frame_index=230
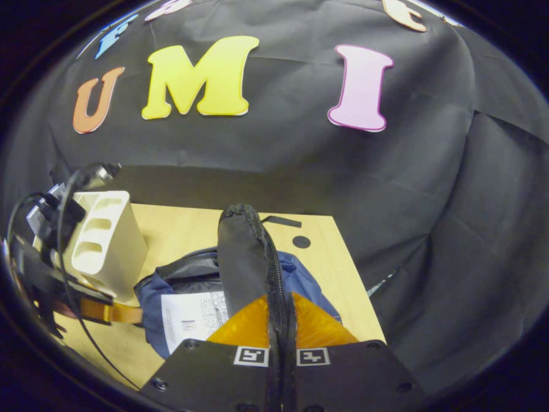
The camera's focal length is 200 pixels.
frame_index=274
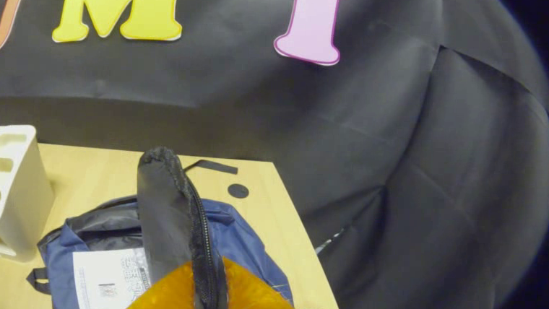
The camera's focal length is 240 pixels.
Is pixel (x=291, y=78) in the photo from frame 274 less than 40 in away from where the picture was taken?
yes

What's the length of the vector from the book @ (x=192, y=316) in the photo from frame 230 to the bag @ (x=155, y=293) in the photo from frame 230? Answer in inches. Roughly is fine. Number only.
4

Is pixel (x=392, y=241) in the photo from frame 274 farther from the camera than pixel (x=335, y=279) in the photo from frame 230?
yes

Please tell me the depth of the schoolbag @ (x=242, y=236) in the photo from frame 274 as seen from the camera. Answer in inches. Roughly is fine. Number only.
17

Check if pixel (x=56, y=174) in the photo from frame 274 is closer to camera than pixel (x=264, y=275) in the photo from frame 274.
no

